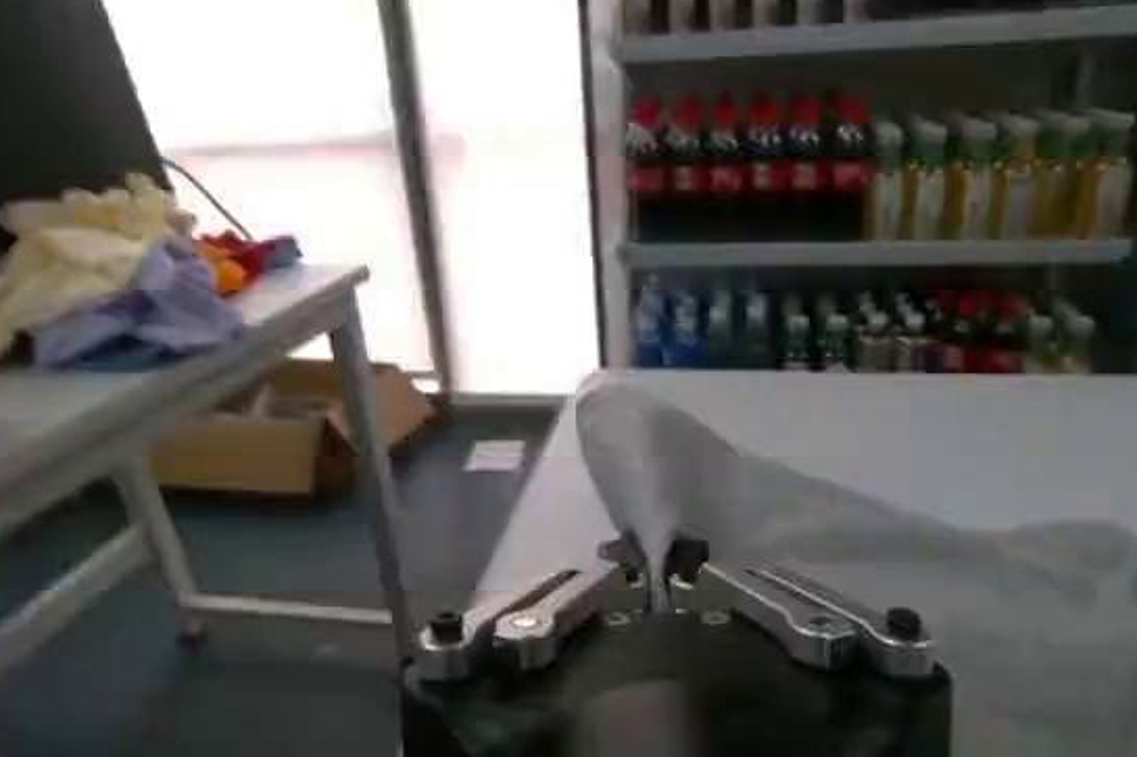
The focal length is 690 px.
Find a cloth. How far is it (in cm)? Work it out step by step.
Position in the image: (147, 326)
Edge pixels: (72, 366), (214, 279)
Span in the image = √((214 - 72)² + (366 - 279)²) = 167 px
True span ≈ 17.4 cm
Depth = focal length · true span / span in the image = 690 · 17.4 / 167 = 71.9 cm
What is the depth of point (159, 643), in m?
1.463
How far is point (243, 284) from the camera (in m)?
0.929
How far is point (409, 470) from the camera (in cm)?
201.6
